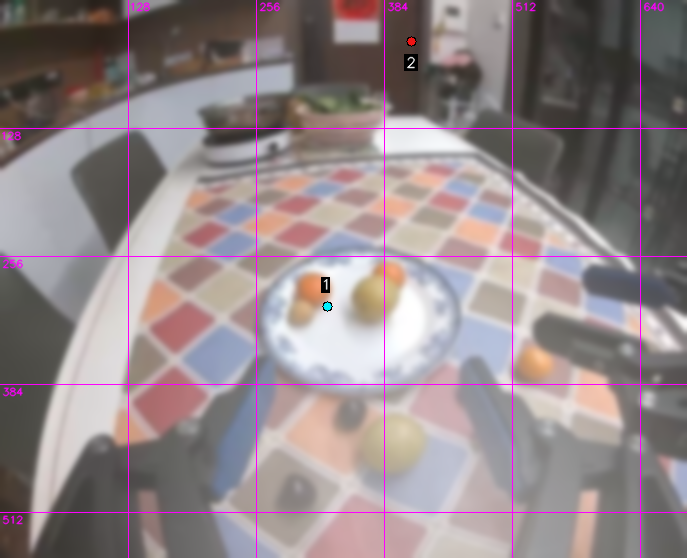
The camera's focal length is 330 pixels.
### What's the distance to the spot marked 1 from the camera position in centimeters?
37.6 cm.

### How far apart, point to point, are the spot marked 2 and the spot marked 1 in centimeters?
245.4 cm.

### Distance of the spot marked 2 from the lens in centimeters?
197.3 cm.

